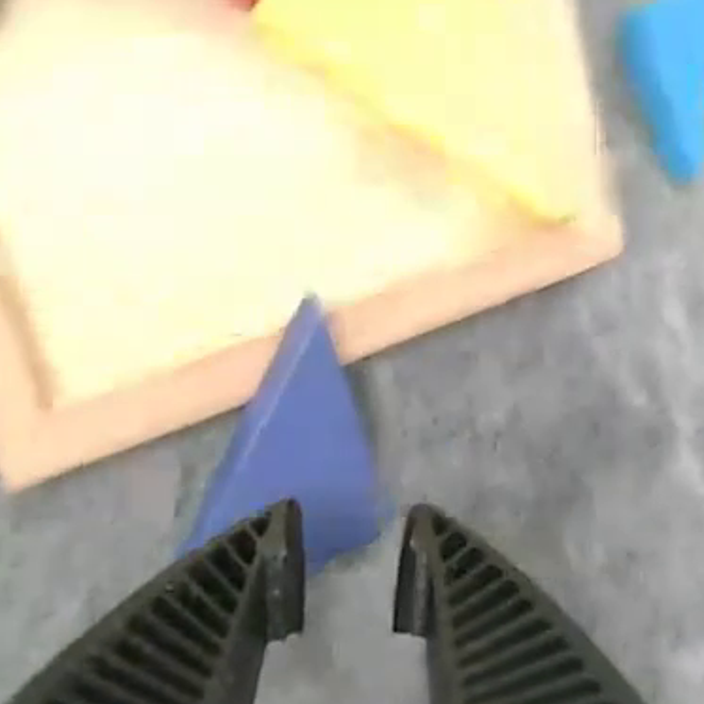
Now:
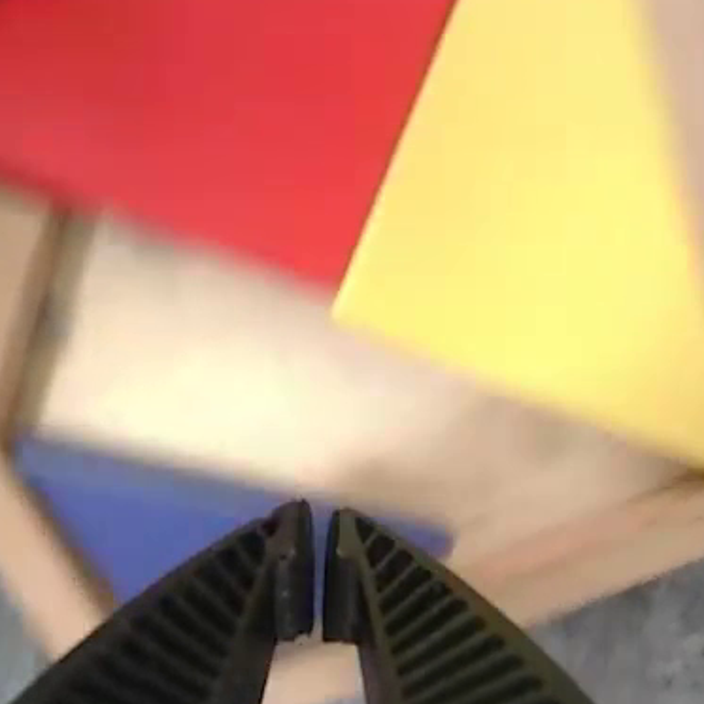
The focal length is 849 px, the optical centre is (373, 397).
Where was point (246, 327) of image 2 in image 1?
[170, 29]
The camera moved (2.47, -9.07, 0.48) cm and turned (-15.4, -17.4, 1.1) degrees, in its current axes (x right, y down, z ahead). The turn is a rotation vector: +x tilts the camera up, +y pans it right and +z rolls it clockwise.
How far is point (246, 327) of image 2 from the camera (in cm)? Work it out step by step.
Same point in image 1: (170, 29)
Lens distortion: small
Corrected for the turn = (170, 29) rotated by (15.4, 17.4, -1.1) degrees = (411, -268)
Shift in y = -268 - 327 = -595 px
Pixels from centre = -268 - 397 = -665 px
Depth = (focal length * move down - pixels from centre * move ahead) / shift = (849 * (-9.07) - (-665) * 0.48) / (-595) = (-7700.43 - (-319.2)) / (-595) = -7381.23 / (-595) = 12.4 cm
